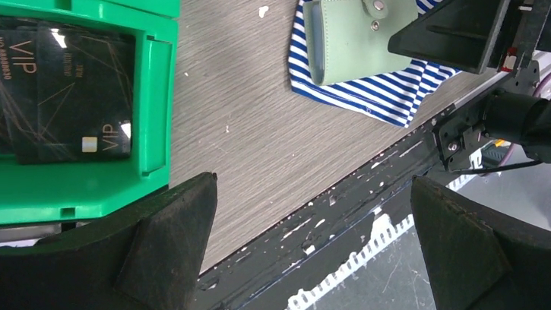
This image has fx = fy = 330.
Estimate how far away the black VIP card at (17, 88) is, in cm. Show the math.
Real size ≈ 8.2 cm
Edges: (17, 30), (17, 159)
Size in the image = 159 − 30 = 129 px
Distance from the camera = focal length × real size ÷ size in the image = 330 × 8.2 ÷ 129 = 21.0 cm
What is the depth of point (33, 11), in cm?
16.8
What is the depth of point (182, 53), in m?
0.257
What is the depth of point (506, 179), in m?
0.511
